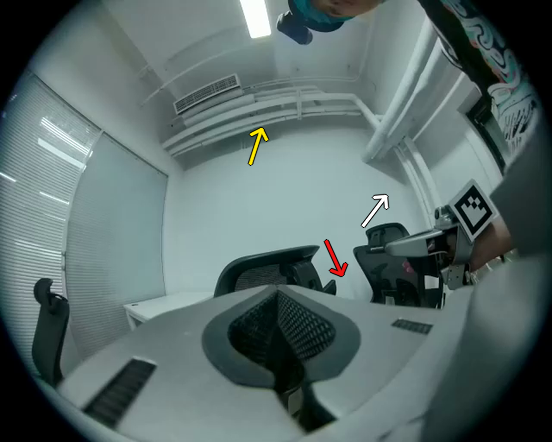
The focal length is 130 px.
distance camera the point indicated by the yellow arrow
1.85 metres
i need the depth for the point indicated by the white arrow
1.34 metres
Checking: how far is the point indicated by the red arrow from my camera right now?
1.24 metres
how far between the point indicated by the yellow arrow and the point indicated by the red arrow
2.32 metres
